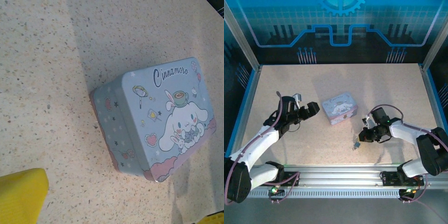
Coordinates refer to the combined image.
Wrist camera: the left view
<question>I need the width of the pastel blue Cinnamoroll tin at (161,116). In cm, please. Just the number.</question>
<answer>12.7</answer>
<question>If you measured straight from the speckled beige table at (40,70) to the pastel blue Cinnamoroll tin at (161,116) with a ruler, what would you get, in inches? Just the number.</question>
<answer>6.0</answer>
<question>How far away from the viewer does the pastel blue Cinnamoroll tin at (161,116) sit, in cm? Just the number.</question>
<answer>21.8</answer>
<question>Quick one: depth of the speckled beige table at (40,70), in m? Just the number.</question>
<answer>0.208</answer>
